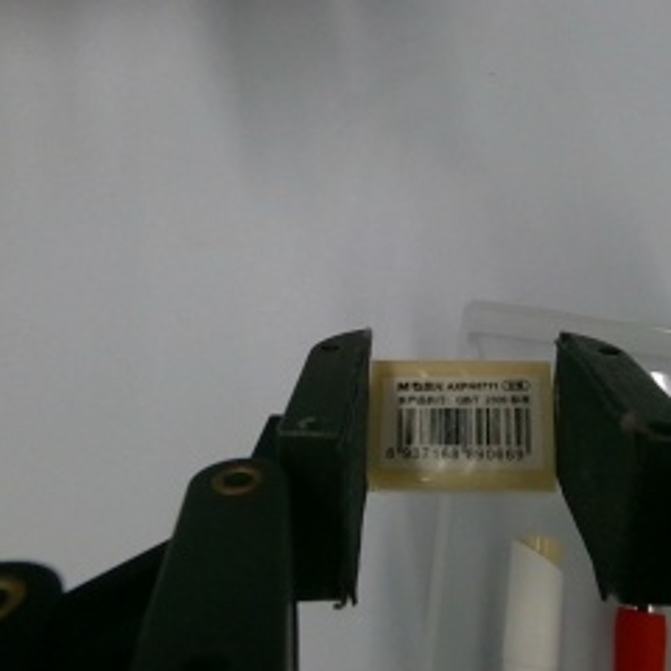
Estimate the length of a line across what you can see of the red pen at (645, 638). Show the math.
Real span ≈ 1.2 cm
Endpoints: (613, 638), (666, 638)
Apparent span = 666 − 613 = 53 px
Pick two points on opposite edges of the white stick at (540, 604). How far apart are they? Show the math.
Real span ≈ 1.2 cm
Endpoints: (506, 603), (559, 605)
Apparent span = √((559 − 506)² + (605 − 603)²) = 53 px
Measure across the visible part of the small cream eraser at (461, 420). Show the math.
Real span ≈ 1.8 cm
Endpoints: (461, 362), (461, 490)
Apparent span = 490 − 362 = 128 px
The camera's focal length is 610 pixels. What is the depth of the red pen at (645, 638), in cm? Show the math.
Depth = focal length × real span / apparent span = 610 × 1.2 / 53 = 13.8 cm
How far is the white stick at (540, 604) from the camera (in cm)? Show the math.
Depth = focal length × real span / apparent span = 610 × 1.2 / 53 = 13.8 cm
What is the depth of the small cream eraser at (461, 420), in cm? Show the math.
Depth = focal length × real span / apparent span = 610 × 1.8 / 128 = 8.6 cm
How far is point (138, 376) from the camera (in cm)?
16.6
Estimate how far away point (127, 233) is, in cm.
17.9
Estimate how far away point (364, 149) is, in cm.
19.1
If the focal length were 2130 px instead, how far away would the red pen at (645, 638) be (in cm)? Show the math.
Depth = focal length × real span / apparent span = 2130 × 1.2 / 53 = 48.2 cm
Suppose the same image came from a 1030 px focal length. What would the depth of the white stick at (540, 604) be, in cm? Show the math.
Depth = focal length × real span / apparent span = 1030 × 1.2 / 53 = 23.3 cm
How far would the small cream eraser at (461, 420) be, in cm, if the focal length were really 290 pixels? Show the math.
Depth = focal length × real span / apparent span = 290 × 1.8 / 128 = 4.1 cm
